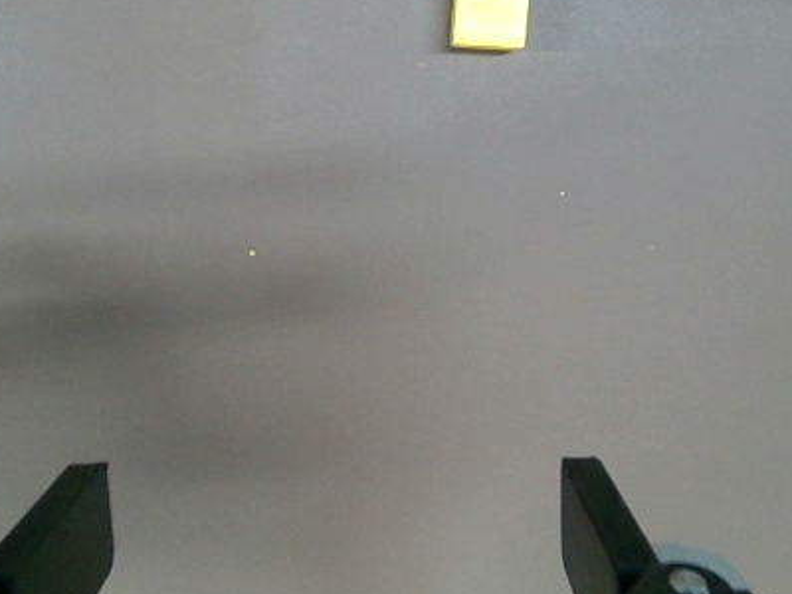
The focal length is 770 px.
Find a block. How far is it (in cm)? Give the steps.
Position in the image: (490, 12)
Edge pixels: (449, 9), (528, 14)
Apparent size = √((528 − 449)² + (14 − 9)²) = 79 px
Real size ≈ 5.5 cm
Distance from the camera = focal length × real size ÷ apparent size = 770 × 5.5 ÷ 79 = 53.6 cm
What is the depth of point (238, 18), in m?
0.578
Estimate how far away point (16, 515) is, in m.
0.651
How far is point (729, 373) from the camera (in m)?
0.609
